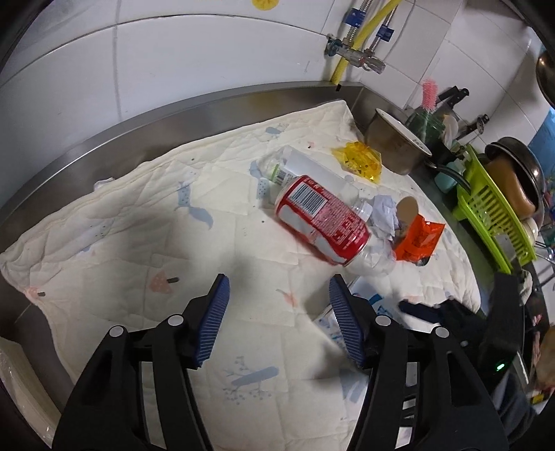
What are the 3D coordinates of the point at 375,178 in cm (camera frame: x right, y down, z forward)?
(19.3, -9.1, 39.3)

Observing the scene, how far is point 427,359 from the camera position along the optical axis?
0.051m

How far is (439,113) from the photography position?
0.555 meters

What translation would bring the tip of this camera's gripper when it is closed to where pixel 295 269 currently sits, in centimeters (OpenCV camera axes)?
(1.9, 1.9, 12.0)

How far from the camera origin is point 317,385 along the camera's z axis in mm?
177

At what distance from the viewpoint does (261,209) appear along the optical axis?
0.285 m

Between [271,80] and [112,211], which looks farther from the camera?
[271,80]

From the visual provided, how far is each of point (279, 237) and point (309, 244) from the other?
4.1 cm

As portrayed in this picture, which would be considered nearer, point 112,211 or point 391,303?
point 112,211

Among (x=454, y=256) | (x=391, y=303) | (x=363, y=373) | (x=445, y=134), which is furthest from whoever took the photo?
(x=445, y=134)

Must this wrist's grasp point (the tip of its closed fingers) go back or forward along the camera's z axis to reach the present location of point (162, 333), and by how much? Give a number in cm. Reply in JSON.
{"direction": "back", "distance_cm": 6.4}

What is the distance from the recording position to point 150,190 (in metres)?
0.206

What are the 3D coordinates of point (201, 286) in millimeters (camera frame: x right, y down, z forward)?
(-81, 65, 207)

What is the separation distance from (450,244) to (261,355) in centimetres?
47.1

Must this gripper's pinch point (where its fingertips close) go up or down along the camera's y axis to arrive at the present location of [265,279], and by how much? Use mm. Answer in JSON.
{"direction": "down", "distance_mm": 27}

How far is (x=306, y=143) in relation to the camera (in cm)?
40.9

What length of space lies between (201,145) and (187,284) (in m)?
0.165

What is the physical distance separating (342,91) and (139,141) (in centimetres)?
47.6

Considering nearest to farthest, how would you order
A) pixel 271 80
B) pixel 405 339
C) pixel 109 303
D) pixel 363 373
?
1. pixel 405 339
2. pixel 109 303
3. pixel 363 373
4. pixel 271 80

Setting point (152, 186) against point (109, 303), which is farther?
point (152, 186)

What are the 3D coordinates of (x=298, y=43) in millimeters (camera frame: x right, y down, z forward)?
(30, -291, 253)

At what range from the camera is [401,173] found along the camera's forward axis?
466 millimetres

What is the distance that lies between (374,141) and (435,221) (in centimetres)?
24.3

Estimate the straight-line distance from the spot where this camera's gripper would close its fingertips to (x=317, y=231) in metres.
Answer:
0.113

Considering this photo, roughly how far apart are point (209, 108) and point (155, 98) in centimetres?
6.9

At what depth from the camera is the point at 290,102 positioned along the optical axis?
1.103 feet

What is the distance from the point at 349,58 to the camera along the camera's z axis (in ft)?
0.977
